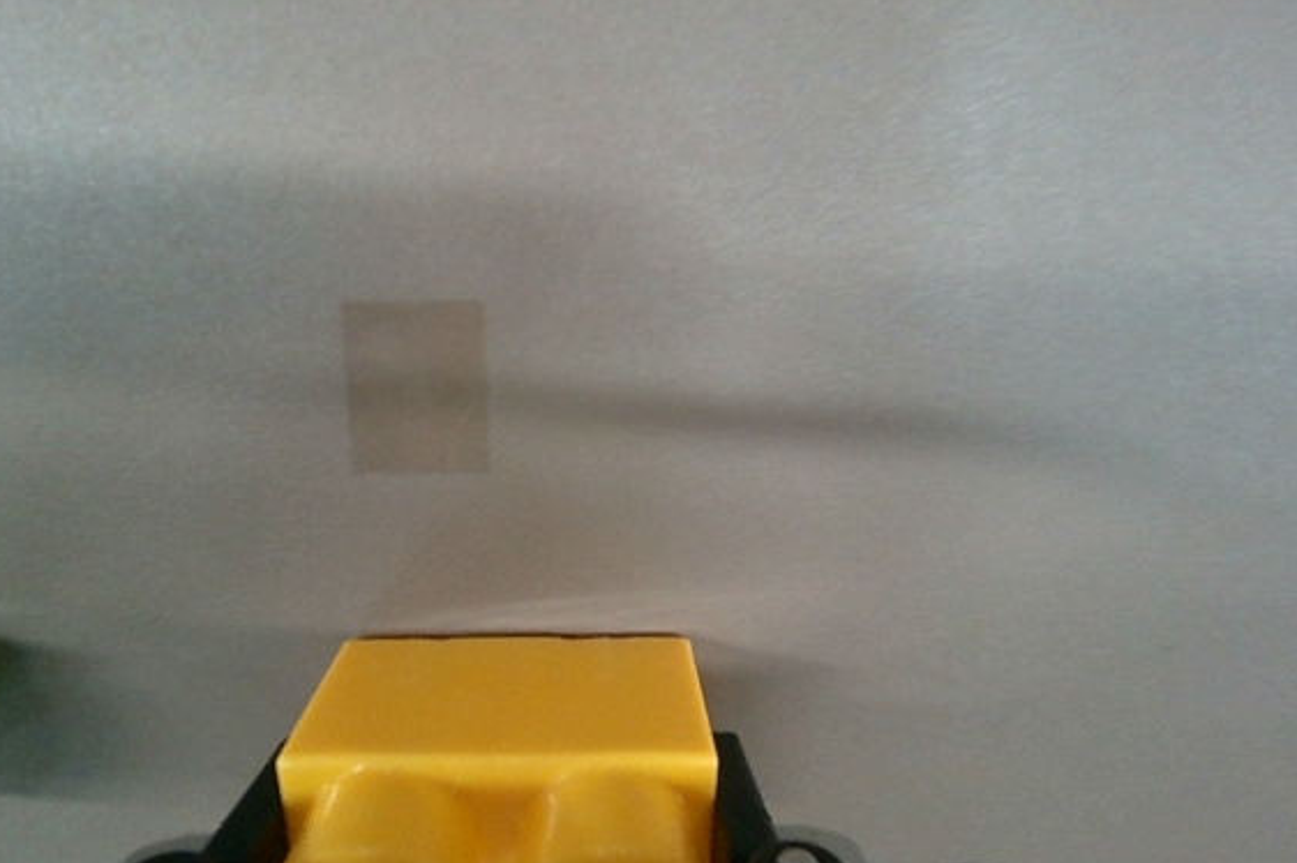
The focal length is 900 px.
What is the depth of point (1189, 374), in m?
0.153
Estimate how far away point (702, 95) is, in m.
0.144
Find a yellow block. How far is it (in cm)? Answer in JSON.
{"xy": [481, 783], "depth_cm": 12.6}
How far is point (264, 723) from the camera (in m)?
0.169
